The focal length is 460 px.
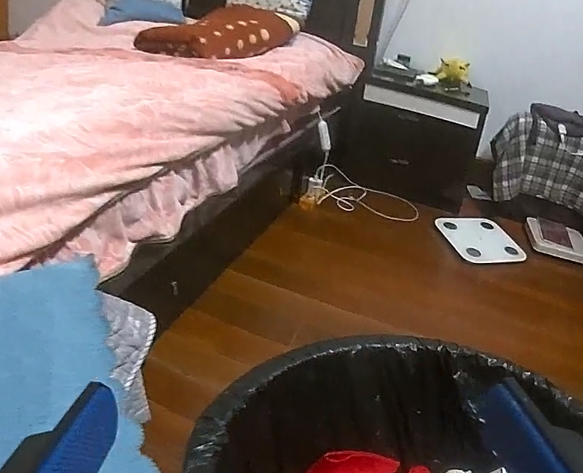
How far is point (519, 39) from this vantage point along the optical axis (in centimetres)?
167.8

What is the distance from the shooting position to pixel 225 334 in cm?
108.6

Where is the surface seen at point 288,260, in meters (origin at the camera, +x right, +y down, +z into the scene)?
(-0.008, 0.072, 1.385)

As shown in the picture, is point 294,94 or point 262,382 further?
point 294,94

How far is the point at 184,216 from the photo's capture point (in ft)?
3.401

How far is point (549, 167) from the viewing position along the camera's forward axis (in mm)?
1625

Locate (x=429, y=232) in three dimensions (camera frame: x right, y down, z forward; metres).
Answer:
(0.503, -0.015, 1.619)

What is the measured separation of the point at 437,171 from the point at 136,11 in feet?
5.126

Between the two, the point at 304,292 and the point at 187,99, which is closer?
the point at 187,99

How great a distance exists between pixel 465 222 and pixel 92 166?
140.3 centimetres

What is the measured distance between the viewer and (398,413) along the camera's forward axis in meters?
0.397

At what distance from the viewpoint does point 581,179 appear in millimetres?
1598

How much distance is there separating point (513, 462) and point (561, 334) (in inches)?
53.47

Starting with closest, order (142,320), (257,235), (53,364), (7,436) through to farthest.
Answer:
(7,436) → (53,364) → (142,320) → (257,235)

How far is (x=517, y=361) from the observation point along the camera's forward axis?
108.4 centimetres

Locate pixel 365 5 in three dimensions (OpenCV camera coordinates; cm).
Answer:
(32.2, -102.4, 182.5)

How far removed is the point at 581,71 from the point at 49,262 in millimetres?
2057

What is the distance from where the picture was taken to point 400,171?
178.1 cm

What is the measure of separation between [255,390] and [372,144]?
1.567 metres

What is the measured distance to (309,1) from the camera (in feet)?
5.845

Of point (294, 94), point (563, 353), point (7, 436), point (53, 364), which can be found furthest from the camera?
point (294, 94)

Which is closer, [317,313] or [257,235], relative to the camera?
[317,313]

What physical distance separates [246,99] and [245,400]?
0.969 meters
